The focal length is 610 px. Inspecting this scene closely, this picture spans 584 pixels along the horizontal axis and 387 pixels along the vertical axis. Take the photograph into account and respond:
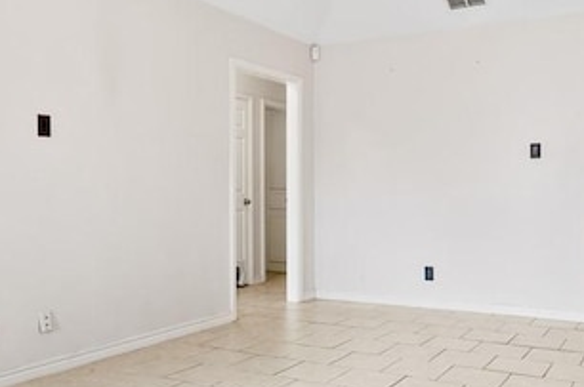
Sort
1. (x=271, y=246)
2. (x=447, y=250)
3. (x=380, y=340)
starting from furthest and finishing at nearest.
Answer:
1. (x=271, y=246)
2. (x=447, y=250)
3. (x=380, y=340)

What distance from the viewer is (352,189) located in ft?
18.1

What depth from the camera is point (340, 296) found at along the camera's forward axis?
5573 millimetres

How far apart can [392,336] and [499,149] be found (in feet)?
5.82

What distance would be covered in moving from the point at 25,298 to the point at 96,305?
0.45 meters

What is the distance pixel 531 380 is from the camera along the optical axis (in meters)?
3.13

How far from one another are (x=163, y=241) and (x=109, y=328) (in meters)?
0.66

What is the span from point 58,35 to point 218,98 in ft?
4.31

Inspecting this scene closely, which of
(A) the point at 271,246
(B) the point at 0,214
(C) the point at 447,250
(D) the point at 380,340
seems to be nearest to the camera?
(B) the point at 0,214

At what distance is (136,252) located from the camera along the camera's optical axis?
13.1 ft

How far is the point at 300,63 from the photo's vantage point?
18.1 feet

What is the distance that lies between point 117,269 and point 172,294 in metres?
0.51

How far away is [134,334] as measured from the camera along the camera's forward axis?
3974mm

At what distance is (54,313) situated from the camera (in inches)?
138

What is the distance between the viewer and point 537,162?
4611mm

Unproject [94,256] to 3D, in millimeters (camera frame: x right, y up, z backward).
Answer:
(-1151, -372, -3732)

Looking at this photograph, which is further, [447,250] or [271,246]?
[271,246]

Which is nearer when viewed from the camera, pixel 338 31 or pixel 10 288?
pixel 10 288

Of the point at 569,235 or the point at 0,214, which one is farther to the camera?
the point at 569,235

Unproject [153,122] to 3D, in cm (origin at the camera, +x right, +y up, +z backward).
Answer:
(-89, 46, -410)

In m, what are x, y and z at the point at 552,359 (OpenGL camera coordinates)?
(1.56, -0.99, -3.50)

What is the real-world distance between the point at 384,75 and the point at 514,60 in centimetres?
114

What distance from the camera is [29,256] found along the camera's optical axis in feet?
11.1
